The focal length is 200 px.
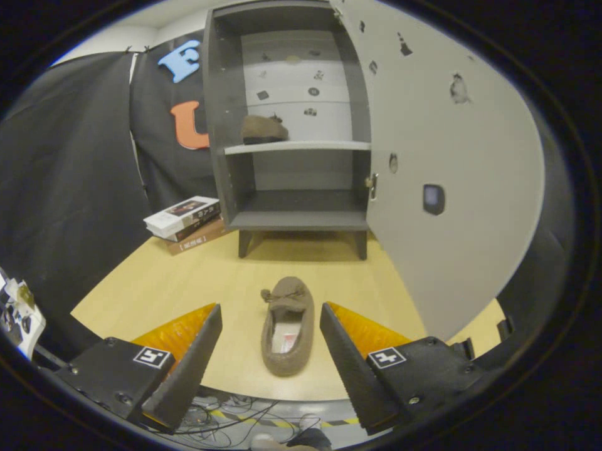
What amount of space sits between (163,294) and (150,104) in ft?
3.331

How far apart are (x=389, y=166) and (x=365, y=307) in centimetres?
32.1

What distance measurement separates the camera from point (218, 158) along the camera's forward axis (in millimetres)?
420

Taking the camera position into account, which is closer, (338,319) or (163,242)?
(338,319)

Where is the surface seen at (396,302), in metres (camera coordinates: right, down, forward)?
(0.219, 0.193, 0.383)

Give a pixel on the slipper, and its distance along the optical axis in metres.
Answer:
(290, 326), 0.312 metres

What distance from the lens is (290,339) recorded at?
28.8 cm

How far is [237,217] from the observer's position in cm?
53.6

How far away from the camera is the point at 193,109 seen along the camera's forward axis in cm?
66.5

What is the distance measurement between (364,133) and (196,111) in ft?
2.380

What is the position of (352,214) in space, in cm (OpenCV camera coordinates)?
(14.1, -3.4, 53.5)

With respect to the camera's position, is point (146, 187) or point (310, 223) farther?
point (146, 187)

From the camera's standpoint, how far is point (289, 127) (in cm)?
61.2

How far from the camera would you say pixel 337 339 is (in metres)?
0.106

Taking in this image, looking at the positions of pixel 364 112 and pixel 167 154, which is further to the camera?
pixel 167 154

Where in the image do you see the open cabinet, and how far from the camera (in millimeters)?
(295, 216), 534 millimeters

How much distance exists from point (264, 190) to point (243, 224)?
0.272 metres

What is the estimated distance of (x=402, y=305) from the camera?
1.212 ft

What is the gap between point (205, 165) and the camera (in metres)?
0.791
